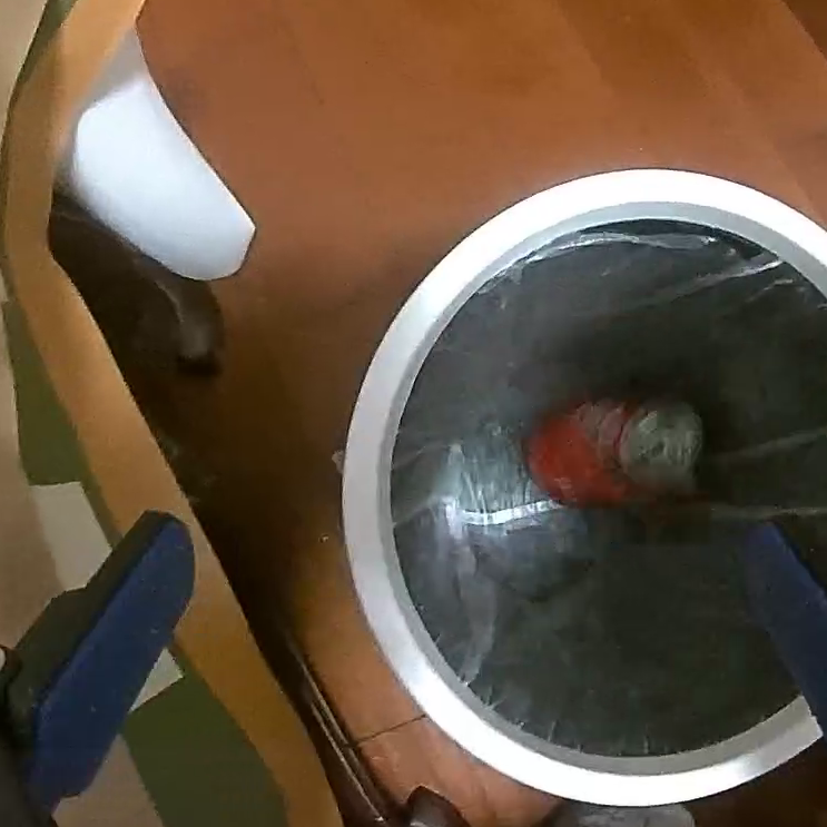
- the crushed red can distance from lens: 41 cm
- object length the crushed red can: 11 cm
